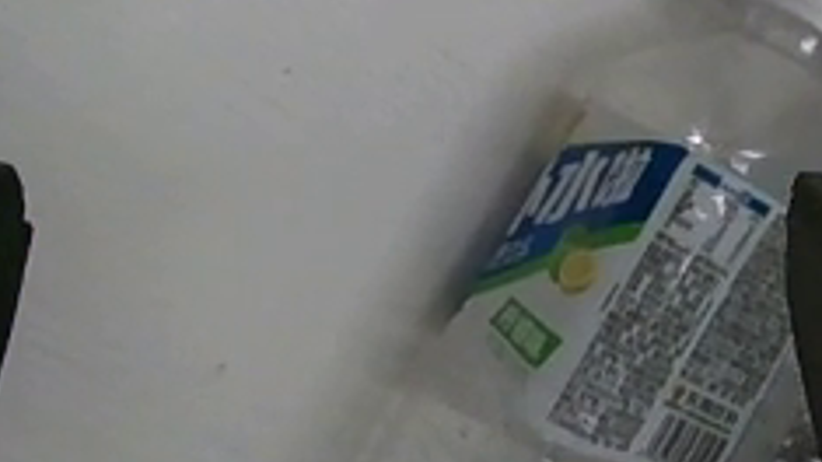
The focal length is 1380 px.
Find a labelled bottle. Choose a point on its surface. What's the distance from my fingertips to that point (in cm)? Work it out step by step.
Where the fingertips would meet: pixel (396, 199), depth: about 14.9 cm
Labelled bottle: pixel (578, 407), depth: about 30.5 cm
Ahead = object depth - fingertip depth = 30.5 - 14.9 = 15.6 cm
Right of the fingertips: about 3.5 cm
Down from the fingertips: about 6.4 cm
Straight-line distance = sqrt(ahead^2 + right^2 + down^2) = sqrt(15.6^2 + 3.5^2 + 6.4^2) = 17.2 cm
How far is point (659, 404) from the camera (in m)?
0.311
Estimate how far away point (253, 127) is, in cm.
32.4
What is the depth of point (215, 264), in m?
0.328
